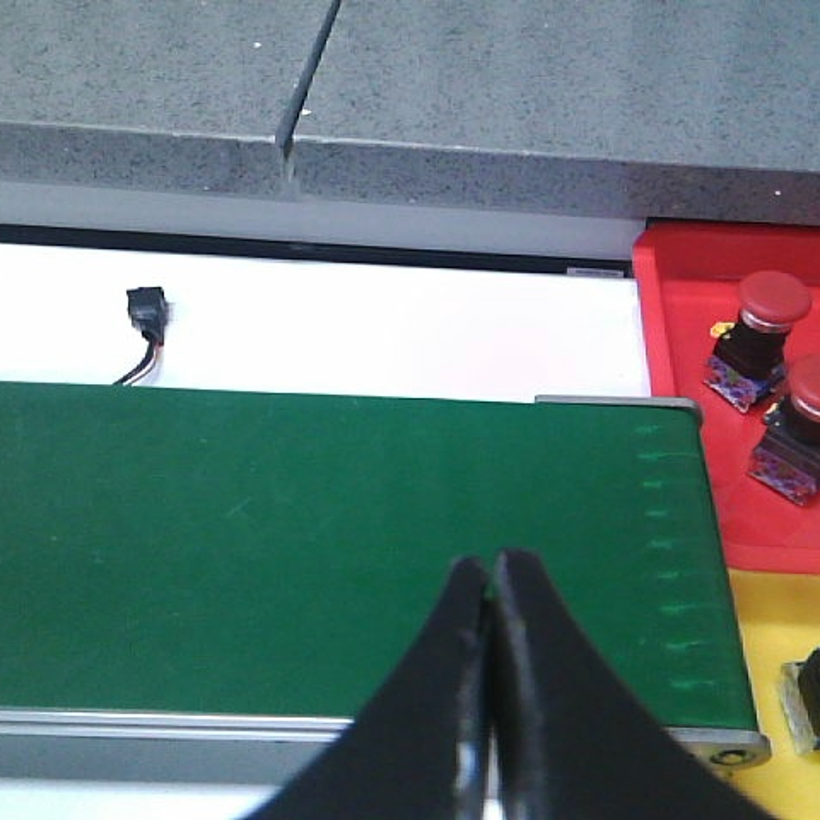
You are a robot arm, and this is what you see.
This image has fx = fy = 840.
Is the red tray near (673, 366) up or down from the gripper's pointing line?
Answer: down
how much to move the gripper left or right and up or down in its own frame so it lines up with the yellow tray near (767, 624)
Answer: right: 12 cm and down: 17 cm
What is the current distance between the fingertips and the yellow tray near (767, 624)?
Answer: 31 cm
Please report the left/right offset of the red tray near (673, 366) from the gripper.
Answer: right: 11 cm
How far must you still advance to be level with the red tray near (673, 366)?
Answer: 38 cm
